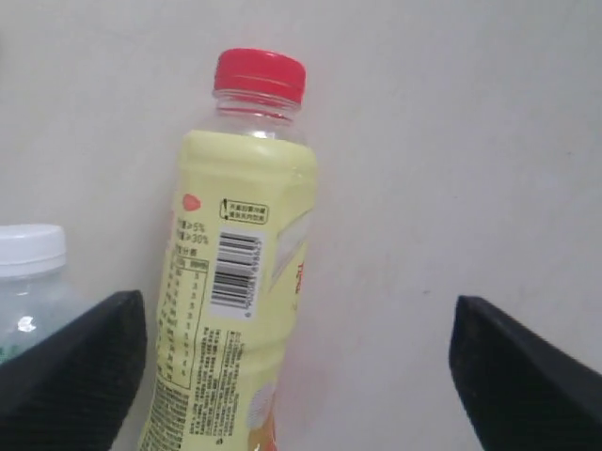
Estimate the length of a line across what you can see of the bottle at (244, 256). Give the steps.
Physical size ≈ 5.8 cm
Edges: (168, 246), (302, 264)
Apparent size = √((302 - 168)² + (264 - 246)²) = 135 px
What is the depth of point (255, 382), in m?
0.196
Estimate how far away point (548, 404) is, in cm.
7.9
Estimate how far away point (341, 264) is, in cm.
24.9
